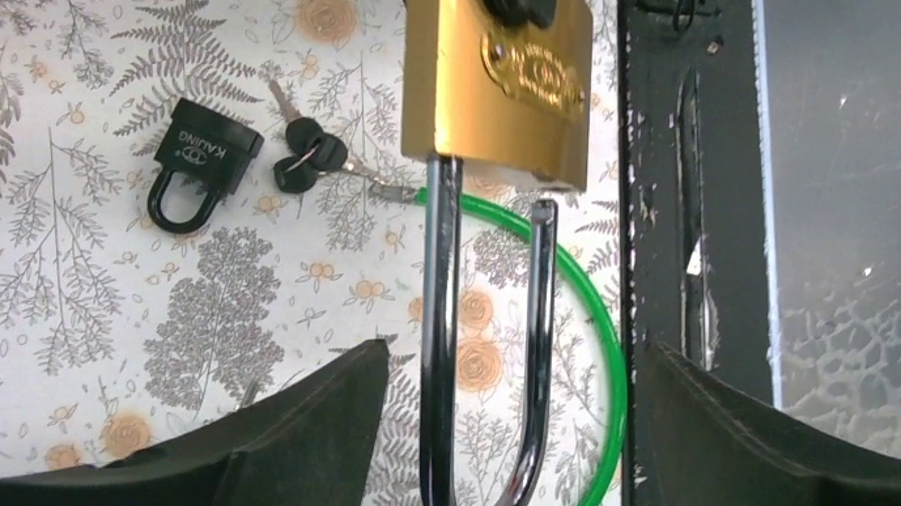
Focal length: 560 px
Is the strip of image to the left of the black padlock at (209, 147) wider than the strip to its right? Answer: no
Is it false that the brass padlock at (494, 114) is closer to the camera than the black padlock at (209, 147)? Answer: no
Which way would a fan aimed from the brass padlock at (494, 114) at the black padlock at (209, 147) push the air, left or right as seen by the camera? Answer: left
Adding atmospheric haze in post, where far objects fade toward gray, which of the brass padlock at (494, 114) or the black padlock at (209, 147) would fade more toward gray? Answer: the black padlock
